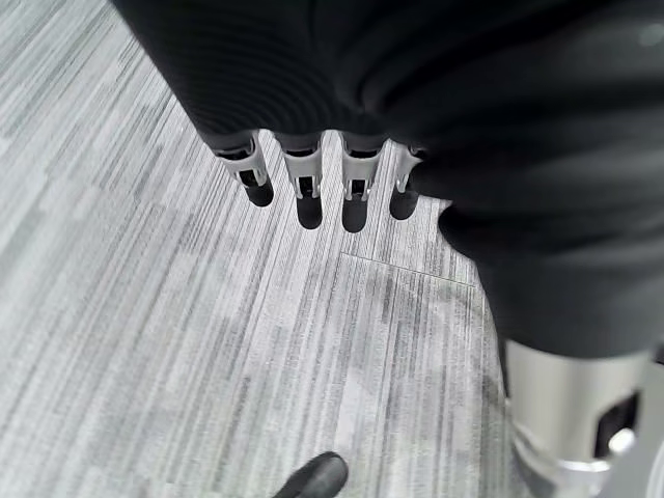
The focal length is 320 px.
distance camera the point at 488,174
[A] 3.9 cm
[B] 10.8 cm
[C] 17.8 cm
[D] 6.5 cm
[D]
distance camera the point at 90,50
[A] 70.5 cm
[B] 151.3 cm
[A]
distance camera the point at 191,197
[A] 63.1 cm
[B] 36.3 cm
[A]
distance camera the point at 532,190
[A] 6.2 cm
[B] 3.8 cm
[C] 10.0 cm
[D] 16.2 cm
[A]
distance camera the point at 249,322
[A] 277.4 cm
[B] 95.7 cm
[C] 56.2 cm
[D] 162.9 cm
[C]
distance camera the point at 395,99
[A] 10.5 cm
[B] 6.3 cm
[B]
